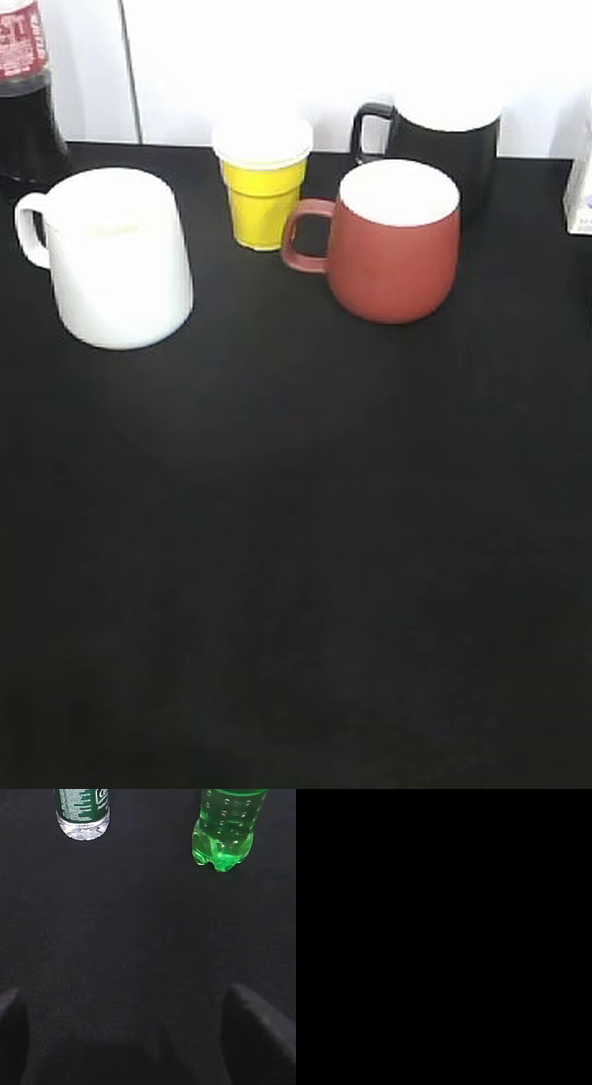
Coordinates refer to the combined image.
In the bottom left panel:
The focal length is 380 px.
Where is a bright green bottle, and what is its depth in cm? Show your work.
Pixel: (231, 812)
Endpoints: (201, 803), (256, 821)
Size in pixels = √((256 - 201)² + (821 - 803)²) = 58 px
True size ≈ 4.6 cm
Distance from the camera = focal length · true size / size in pixels = 380 · 4.6 / 58 = 30.1 cm
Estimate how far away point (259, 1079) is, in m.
0.09
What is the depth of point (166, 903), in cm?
31.7
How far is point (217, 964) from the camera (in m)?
0.28
